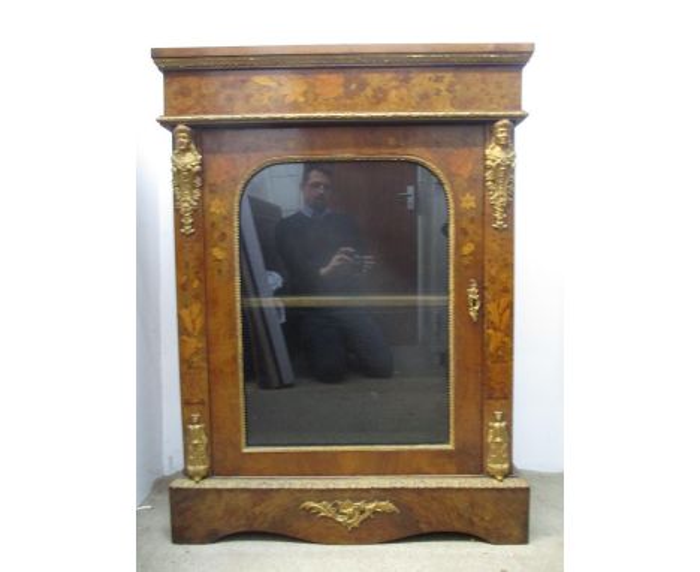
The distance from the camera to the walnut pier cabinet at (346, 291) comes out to 180cm.
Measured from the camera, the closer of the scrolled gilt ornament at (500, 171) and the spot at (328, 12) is the scrolled gilt ornament at (500, 171).
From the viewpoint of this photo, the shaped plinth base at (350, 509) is 177cm away.
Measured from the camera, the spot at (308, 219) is 178cm away.
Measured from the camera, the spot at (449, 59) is 170cm away.
